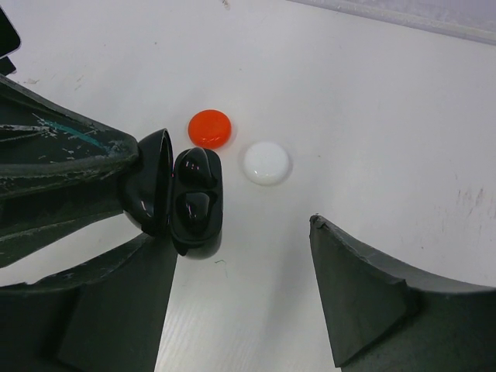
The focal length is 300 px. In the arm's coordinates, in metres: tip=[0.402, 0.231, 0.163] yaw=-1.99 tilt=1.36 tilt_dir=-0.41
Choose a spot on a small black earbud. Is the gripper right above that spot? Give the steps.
Small black earbud: at (194, 172)
Going straight down, the gripper lands at: (250, 277)
Gap right in the picture ≈ -0.017 m
Gap up in the picture ≈ 0.004 m
Picture right, in the arm's axes = (cos(yaw), sin(yaw)) = (cos(-1.99), sin(-1.99)) = (-0.407, -0.913)
Picture up, in the arm's axes = (-sin(yaw), cos(yaw)) = (0.913, -0.407)
Move = gap right × picture right + gap up × picture up = -0.017 × (-0.407, -0.913) + 0.004 × (0.913, -0.407) = (0.011, 0.014) m
New position = tip + move = (0.402, 0.231) + (0.011, 0.014) = (0.413, 0.245) m
Length of the move = √(0.011² + 0.014²) = 0.018 m
Lined up (within 0.02 m)? 0.018 < 0.02, so yes
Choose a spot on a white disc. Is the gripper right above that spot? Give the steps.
White disc: at (266, 164)
Going straight down, the gripper lands at: (250, 277)
Gap right in the picture ≈ 0.017 m
Gap up in the picture ≈ 0.111 m
Picture right, in the arm's axes = (cos(yaw), sin(yaw)) = (cos(-1.99), sin(-1.99)) = (-0.407, -0.913)
Picture up, in the arm's axes = (-sin(yaw), cos(yaw)) = (0.913, -0.407)
Move = gap right × picture right + gap up × picture up = 0.017 × (-0.407, -0.913) + 0.111 × (0.913, -0.407) = (0.094, -0.061) m
New position = tip + move = (0.402, 0.231) + (0.094, -0.061) = (0.496, 0.170) m
Length of the move = √(0.094² + (-0.061)²) = 0.112 m
Lined up (within 0.02 m)? 0.112 ≥ 0.02, so no
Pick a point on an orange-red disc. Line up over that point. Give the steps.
Orange-red disc: at (209, 129)
Going straight down, the gripper lands at: (250, 277)
Gap right in the picture ≈ -0.044 m
Gap up in the picture ≈ 0.156 m
Picture right, in the arm's axes = (cos(yaw), sin(yaw)) = (cos(-1.99), sin(-1.99)) = (-0.407, -0.913)
Picture up, in the arm's axes = (-sin(yaw), cos(yaw)) = (0.913, -0.407)
Move = gap right × picture right + gap up × picture up = -0.044 × (-0.407, -0.913) + 0.156 × (0.913, -0.407) = (0.160, -0.023) m
New position = tip + move = (0.402, 0.231) + (0.160, -0.023) = (0.562, 0.208) m
Length of the move = √(0.160² + (-0.023)²) = 0.162 m
Already lined up (within 0.02 m)? 0.162 ≥ 0.02, so no
